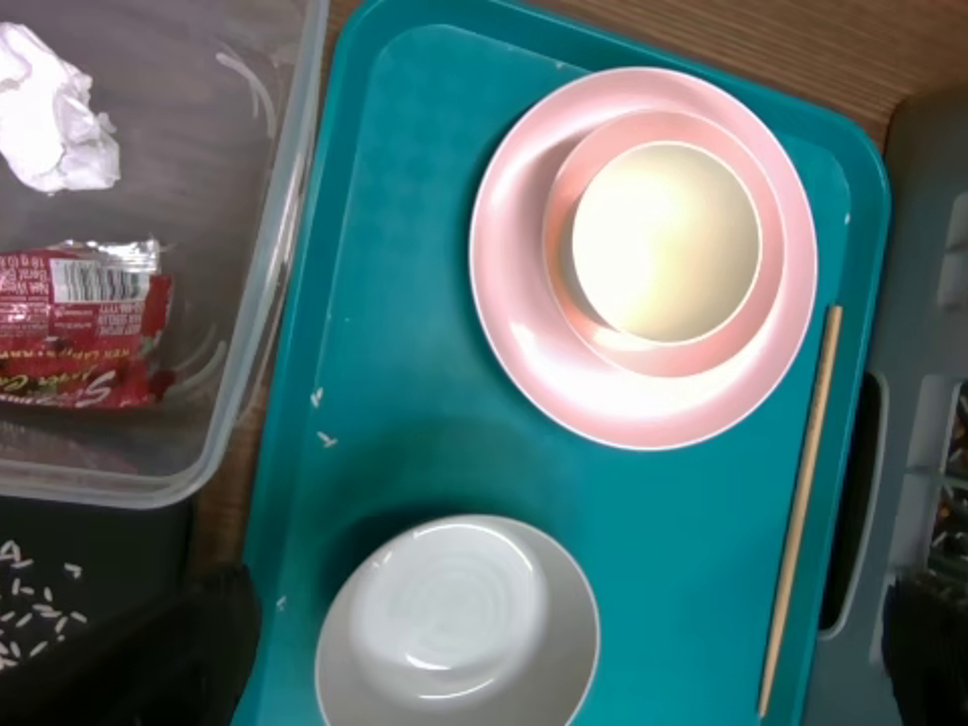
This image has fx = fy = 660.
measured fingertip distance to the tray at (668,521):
27.1 cm
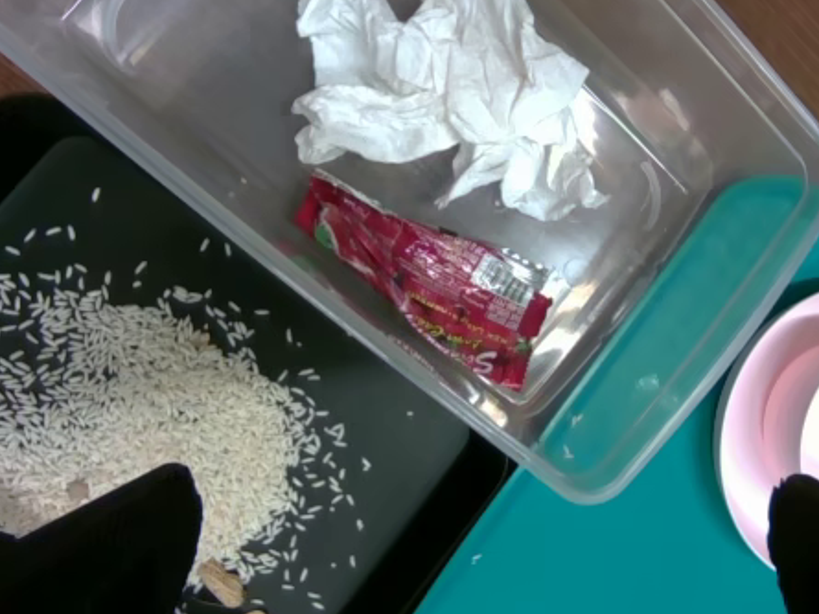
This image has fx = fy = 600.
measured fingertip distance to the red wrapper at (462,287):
21.3 cm
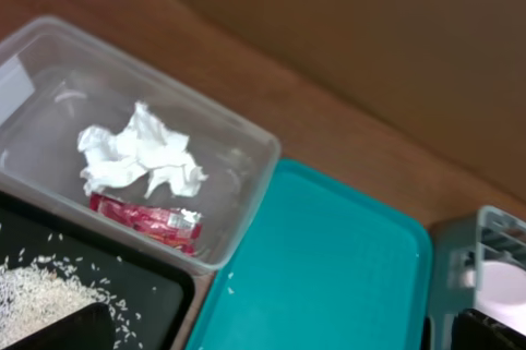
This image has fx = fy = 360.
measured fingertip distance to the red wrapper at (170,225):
38.3 cm
